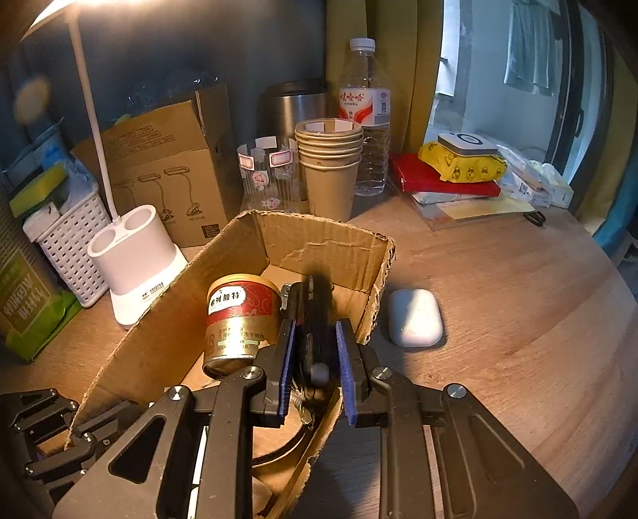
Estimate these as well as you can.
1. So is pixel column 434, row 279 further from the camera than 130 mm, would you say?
Yes.
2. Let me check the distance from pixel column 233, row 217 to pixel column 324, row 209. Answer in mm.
108
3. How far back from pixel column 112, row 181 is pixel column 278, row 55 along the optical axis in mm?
35
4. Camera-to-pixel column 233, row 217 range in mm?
277
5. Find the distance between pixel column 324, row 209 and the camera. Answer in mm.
283
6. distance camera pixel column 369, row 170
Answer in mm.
318
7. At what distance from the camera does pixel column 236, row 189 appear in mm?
286
